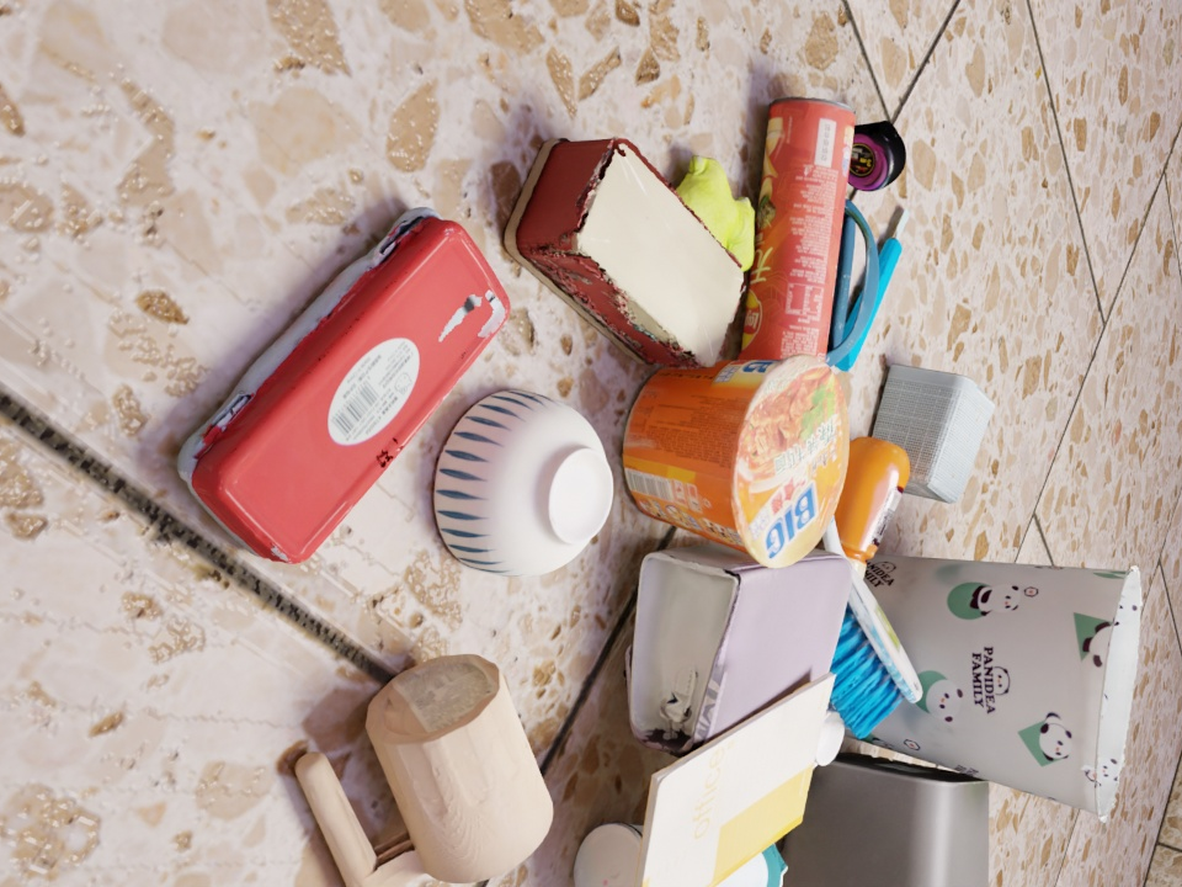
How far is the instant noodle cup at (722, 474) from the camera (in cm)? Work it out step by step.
Opposite edges: (621, 457), (849, 457)
Real size ≈ 16.4 cm
Apparent size = 849 − 621 = 228 px
Focal length ≈ 1130 px
Depth = focal length × real size ÷ apparent size = 1130 × 16.4 ÷ 228 = 81.3 cm
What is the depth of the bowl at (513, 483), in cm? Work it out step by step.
Opposite edges: (520, 390), (520, 576)
Real size ≈ 11.4 cm
Apparent size = 576 − 390 = 186 px
Depth = focal length × real size ÷ apparent size = 1130 × 11.4 ÷ 186 = 69.3 cm
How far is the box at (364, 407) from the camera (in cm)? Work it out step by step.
Opposite edges: (472, 238), (222, 526)
Real size ≈ 19.9 cm
Apparent size = √((472 − 222)² + (526 − 238)²) = 381 px
Depth = focal length × real size ÷ apparent size = 1130 × 19.9 ÷ 381 = 59.0 cm
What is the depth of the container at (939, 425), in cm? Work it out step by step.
Opposite edges: (946, 372), (912, 494)
Real size ≈ 12.6 cm
Apparent size = √((946 − 912)² + (494 − 372)²) = 127 px
Depth = focal length × real size ÷ apparent size = 1130 × 12.6 ÷ 127 = 112.1 cm
